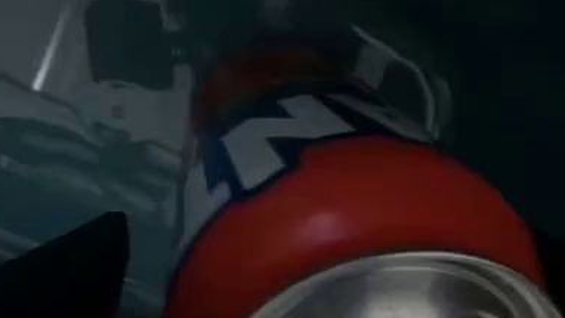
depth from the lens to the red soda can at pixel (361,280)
Approximately 68 millimetres.
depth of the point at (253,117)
Approximately 93 millimetres.
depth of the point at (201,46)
Approximately 168 millimetres.
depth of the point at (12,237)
Approximately 188 millimetres.
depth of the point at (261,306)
Approximately 66 millimetres.
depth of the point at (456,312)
Approximately 70 millimetres.
